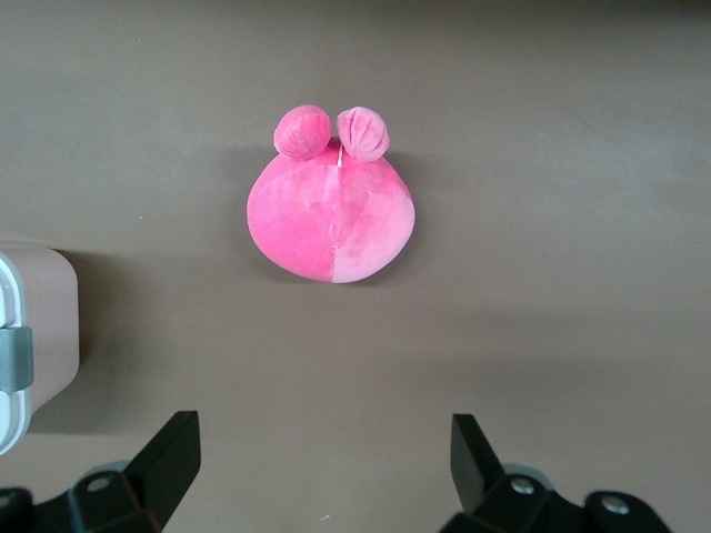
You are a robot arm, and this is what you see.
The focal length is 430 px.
Q: To approach the toy at column 329, row 205 from the side facing the grey clip at column 16, row 339, do I come in from the left or right, in the camera view?
A: left
Q: Imagine looking back at the camera from the far side of the scene. Would the grey clip at column 16, row 339 be on your right or left compared to the toy at column 329, row 205?
A: right
Q: If pixels are streamed from the bottom row upward, does the grey clip at column 16, row 339 arrive before the toy at column 329, row 205?
A: yes
